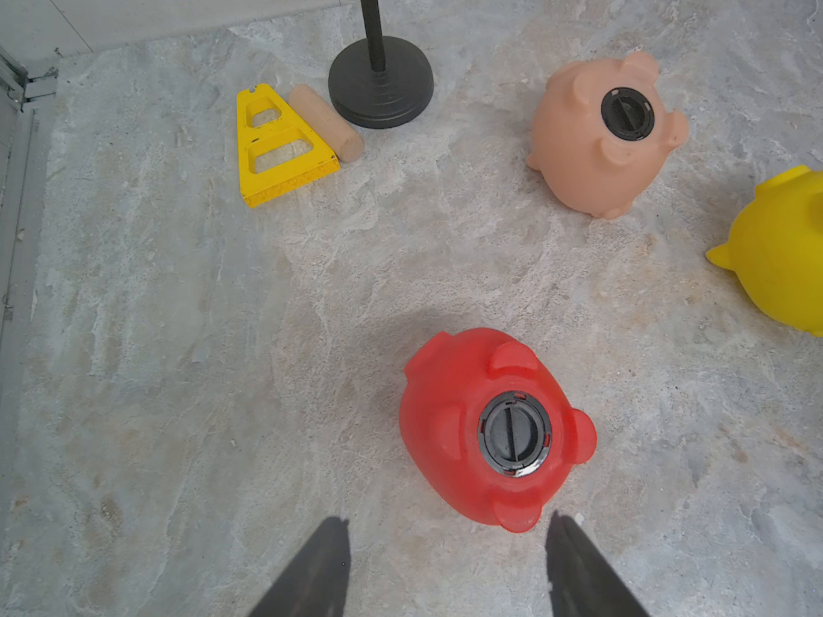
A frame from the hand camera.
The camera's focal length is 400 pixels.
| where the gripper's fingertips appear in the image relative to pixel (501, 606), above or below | Above. |
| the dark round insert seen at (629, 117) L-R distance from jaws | Right by 140 millimeters. |
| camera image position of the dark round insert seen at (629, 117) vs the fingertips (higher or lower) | Higher. |
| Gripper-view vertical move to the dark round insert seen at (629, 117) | Up. |
